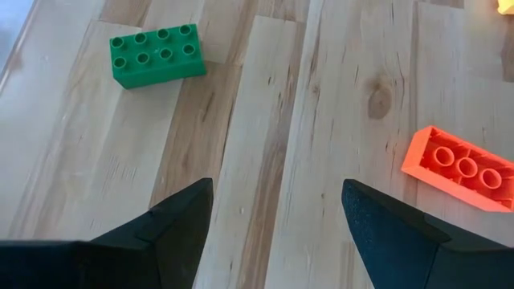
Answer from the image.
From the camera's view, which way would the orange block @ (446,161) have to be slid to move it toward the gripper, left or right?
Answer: left
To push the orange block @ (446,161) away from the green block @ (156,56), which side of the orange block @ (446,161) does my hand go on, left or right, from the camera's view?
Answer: left
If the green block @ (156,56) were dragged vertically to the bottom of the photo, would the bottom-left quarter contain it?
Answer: yes
